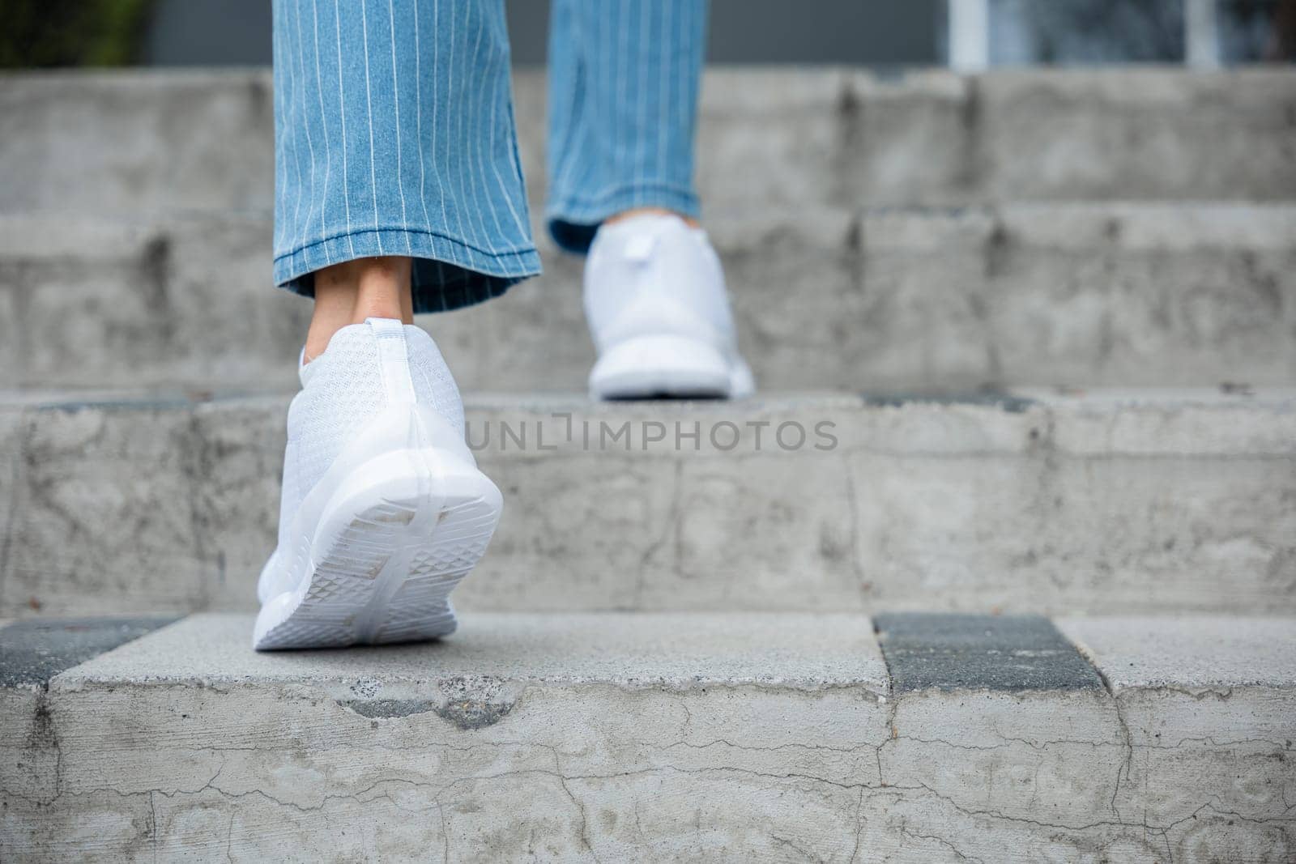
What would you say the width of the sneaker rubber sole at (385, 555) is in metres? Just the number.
0.092
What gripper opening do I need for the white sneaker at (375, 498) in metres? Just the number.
0.111
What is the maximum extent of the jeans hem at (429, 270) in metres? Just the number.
0.142
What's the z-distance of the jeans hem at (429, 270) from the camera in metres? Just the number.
0.834
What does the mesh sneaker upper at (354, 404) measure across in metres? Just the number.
0.084
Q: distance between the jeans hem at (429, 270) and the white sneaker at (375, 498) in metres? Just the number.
0.185
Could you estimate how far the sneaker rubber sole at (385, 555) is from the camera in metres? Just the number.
0.728
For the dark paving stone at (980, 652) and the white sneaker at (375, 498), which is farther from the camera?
dark paving stone
